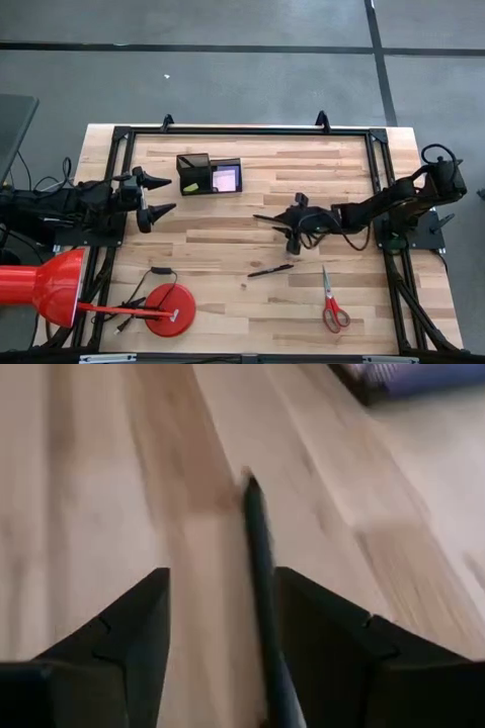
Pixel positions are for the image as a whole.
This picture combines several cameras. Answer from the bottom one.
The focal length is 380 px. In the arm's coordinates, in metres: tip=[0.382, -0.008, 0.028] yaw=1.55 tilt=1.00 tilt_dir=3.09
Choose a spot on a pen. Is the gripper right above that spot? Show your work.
Pen: pixel (261, 615)
Where the gripper would land: (218, 632)
Error right in the image ~ 0.017 m
Error up in the image ~ 0.007 m
Image right, in the arm's axes = (cos(yaw), sin(yaw)) = (cos(1.55), sin(1.55)) = (0.021, 1.000)
Image up, in the arm's axes = (-sin(yaw), cos(yaw)) = (-1.000, 0.021)
Move = error right * image right + error up * image up = 0.017 * (0.021, 1.000) + 0.007 * (-1.000, 0.021) = (-0.007, 0.017) m
New position = tip + move = (0.382, -0.008) + (-0.007, 0.017) = (0.375, 0.009) m
Length of the move = sqrt((-0.007)**2 + 0.017**2) = 0.018 m
Lined up (within 0.02 m)? 0.018 < 0.02, so yes
